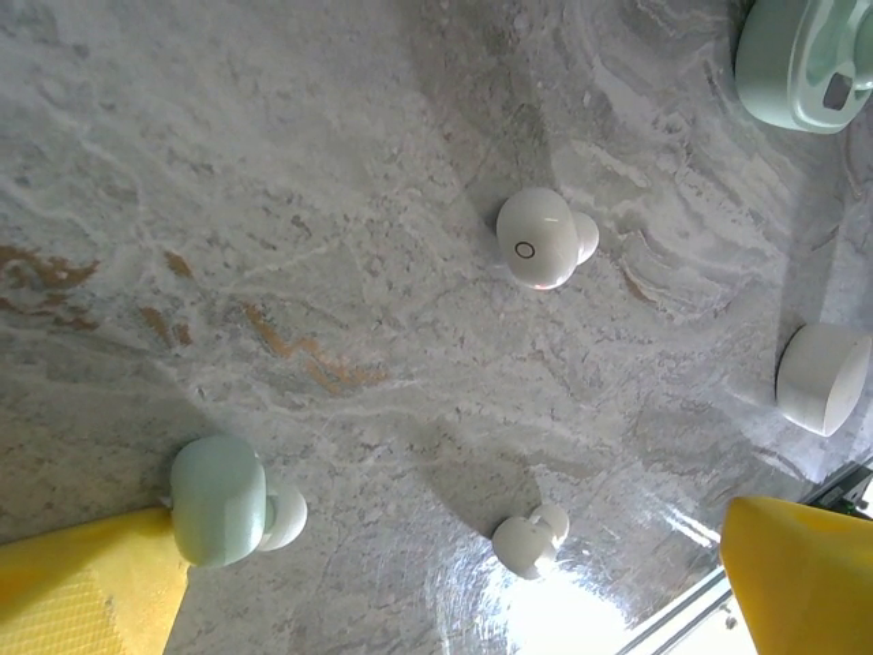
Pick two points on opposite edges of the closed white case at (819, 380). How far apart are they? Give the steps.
Actual size ≈ 5.2 cm
Endpoints: (802, 427), (839, 326)
Size in the image = √((839 - 802)² + (427 - 326)²) = 108 px
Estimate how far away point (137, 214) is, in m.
0.072
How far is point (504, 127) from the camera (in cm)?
10.5
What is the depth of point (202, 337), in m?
0.084
